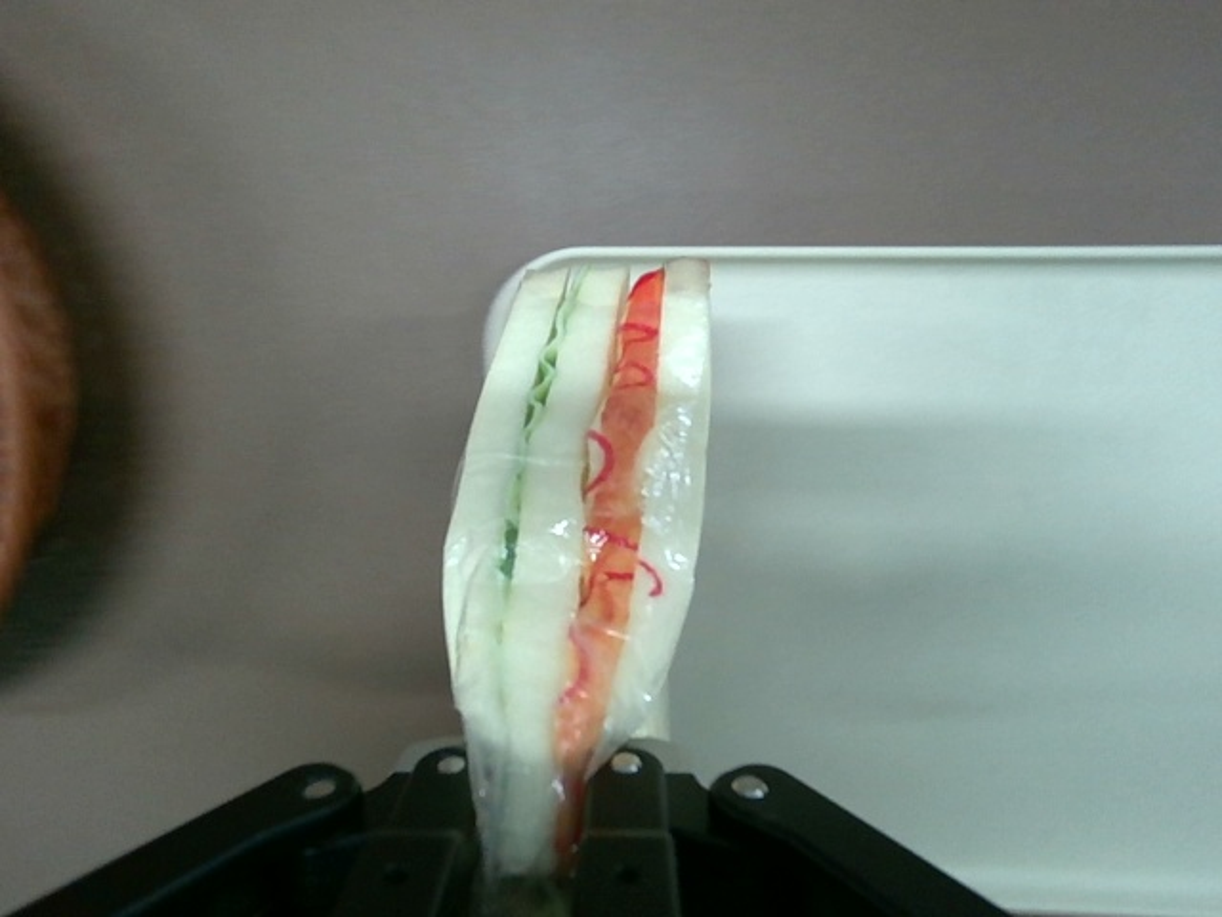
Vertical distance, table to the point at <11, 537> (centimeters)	5.8
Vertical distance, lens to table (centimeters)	27.5
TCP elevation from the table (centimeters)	12.9
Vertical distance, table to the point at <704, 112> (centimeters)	0.0
